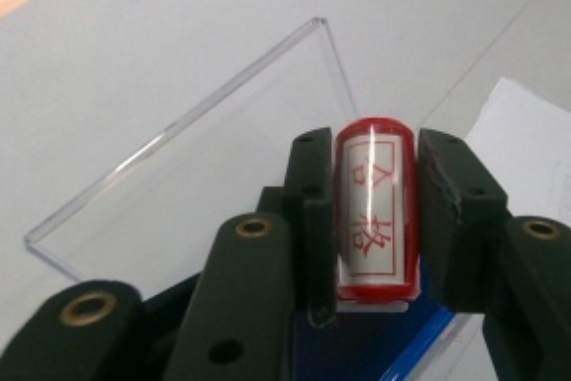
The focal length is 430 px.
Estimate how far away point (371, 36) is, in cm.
29.7
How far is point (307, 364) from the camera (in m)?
0.189
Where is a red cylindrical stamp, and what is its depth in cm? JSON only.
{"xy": [375, 183], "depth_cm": 10.6}
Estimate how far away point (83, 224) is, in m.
0.237
